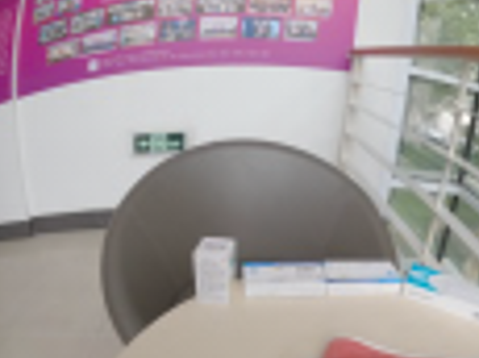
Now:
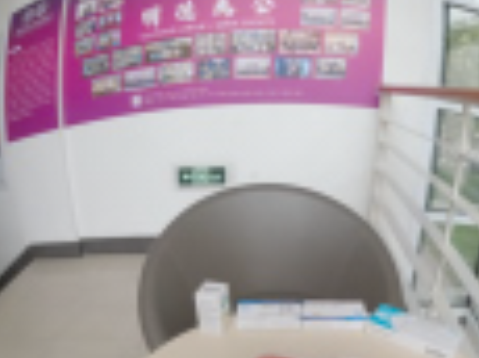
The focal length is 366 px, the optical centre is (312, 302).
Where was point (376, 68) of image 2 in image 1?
[349, 31]
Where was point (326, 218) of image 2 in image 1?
[311, 176]
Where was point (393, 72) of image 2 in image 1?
[366, 36]
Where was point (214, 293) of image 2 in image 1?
[219, 251]
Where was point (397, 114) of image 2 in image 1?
[370, 76]
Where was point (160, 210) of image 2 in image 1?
[115, 180]
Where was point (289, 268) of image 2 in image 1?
[269, 232]
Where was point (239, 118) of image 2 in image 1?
[201, 80]
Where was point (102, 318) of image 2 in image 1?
[56, 300]
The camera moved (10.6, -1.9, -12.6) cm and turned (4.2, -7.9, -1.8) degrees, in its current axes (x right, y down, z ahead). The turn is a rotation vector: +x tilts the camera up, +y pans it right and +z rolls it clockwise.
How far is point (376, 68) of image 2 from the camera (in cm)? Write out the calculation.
Match in image 1: (349, 31)
Lens distortion: too large to triangulate
Depth ≈ 186.5 cm
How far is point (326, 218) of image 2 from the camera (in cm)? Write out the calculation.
Match in image 1: (311, 176)
Lens distortion: too large to triangulate
Depth ≈ 120.1 cm
